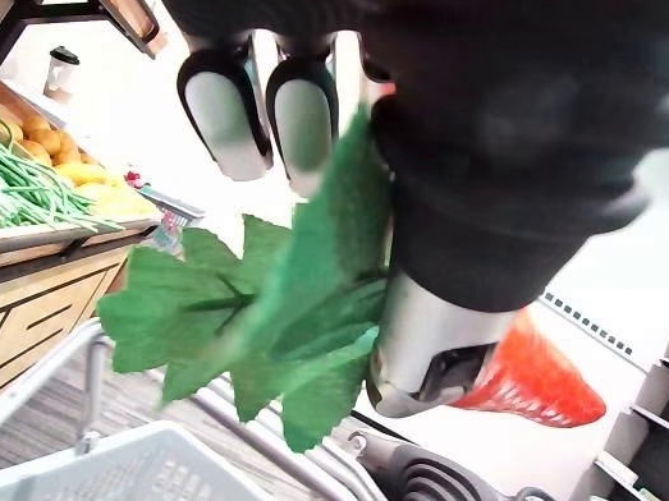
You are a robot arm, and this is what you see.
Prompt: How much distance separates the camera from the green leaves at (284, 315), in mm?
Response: 104

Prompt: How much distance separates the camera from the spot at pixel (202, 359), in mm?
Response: 111

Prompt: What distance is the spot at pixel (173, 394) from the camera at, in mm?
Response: 116

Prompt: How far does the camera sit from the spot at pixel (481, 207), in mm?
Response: 63

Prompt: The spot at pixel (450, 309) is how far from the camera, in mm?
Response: 80

